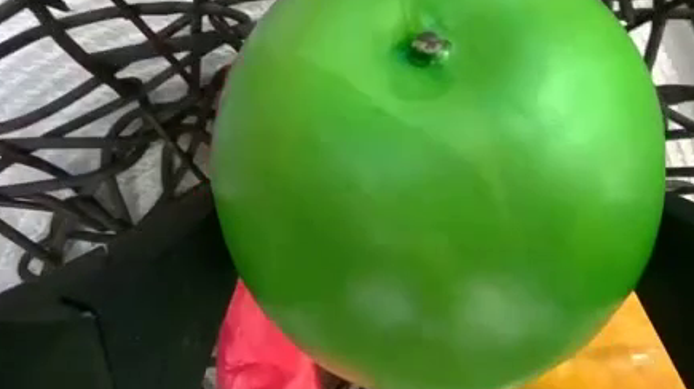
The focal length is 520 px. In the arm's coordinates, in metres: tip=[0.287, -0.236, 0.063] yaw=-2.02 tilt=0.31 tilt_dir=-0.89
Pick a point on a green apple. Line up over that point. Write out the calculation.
Green apple: pixel (436, 155)
Spot straight below the gripper: (446, 212)
Offset right in the picture ~ -0.011 m
Offset up in the picture ~ 0.018 m
Picture right, in the arm's axes = (cos(yaw), sin(yaw)) = (cos(-2.02), sin(-2.02)) = (-0.434, -0.901)
Picture up, in the arm's axes = (-sin(yaw), cos(yaw)) = (0.901, -0.434)
Move = offset right * picture right + offset up * picture up = -0.011 * (-0.434, -0.901) + 0.018 * (0.901, -0.434) = (0.021, 0.002) m
Goal = tip + move = (0.287, -0.236) + (0.021, 0.002) = (0.308, -0.234) m
Distance to move = sqrt(0.021**2 + 0.002**2) = 0.021 m
Lined up already (within 0.02 m)? 0.021 >= 0.02, so no
